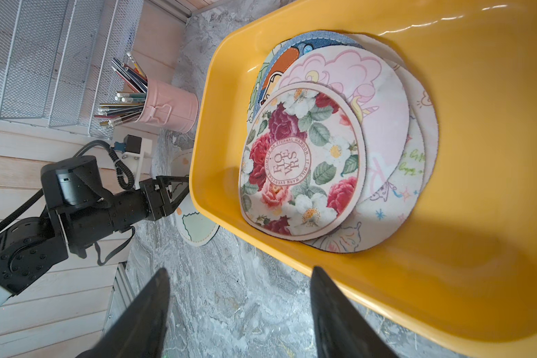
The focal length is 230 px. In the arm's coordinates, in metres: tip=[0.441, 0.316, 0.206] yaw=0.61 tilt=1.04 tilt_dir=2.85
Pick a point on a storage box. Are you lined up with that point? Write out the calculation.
Storage box: pixel (209, 107)
Going straight down, the gripper lands at: (383, 249)
Offset right in the image: about -0.210 m
Offset up in the image: about 0.188 m
Image right, in the arm's axes = (cos(yaw), sin(yaw)) = (cos(0.61), sin(0.61)) = (0.820, 0.573)
Image up, in the arm's axes = (-sin(yaw), cos(yaw)) = (-0.573, 0.820)
Move = offset right * image right + offset up * image up = -0.210 * (0.820, 0.573) + 0.188 * (-0.573, 0.820) = (-0.280, 0.034) m
Goal = tip + move = (0.441, 0.316) + (-0.280, 0.034) = (0.161, 0.350) m
Distance to move = sqrt((-0.280)^2 + 0.034^2) = 0.282 m
Lined up (within 0.02 m)? 0.282 >= 0.02, so no
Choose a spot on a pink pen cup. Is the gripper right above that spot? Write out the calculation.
Pink pen cup: pixel (167, 109)
Going straight down, the gripper lands at: (383, 249)
Offset right in the image: about -0.342 m
Offset up in the image: about 0.227 m
Image right, in the arm's axes = (cos(yaw), sin(yaw)) = (cos(0.61), sin(0.61)) = (0.820, 0.573)
Image up, in the arm's axes = (-sin(yaw), cos(yaw)) = (-0.573, 0.820)
Move = offset right * image right + offset up * image up = -0.342 * (0.820, 0.573) + 0.227 * (-0.573, 0.820) = (-0.411, -0.010) m
Goal = tip + move = (0.441, 0.316) + (-0.411, -0.010) = (0.030, 0.306) m
Distance to move = sqrt((-0.411)^2 + (-0.010)^2) = 0.411 m
Lined up (within 0.02 m)? 0.411 >= 0.02, so no
